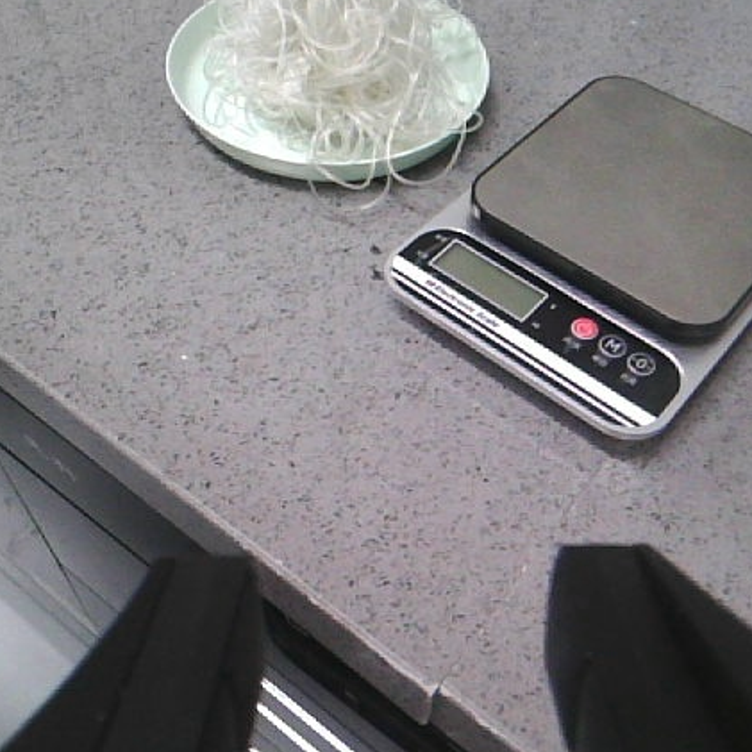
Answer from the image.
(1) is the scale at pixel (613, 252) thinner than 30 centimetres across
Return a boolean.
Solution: True
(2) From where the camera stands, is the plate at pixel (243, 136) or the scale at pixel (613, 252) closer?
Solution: The scale.
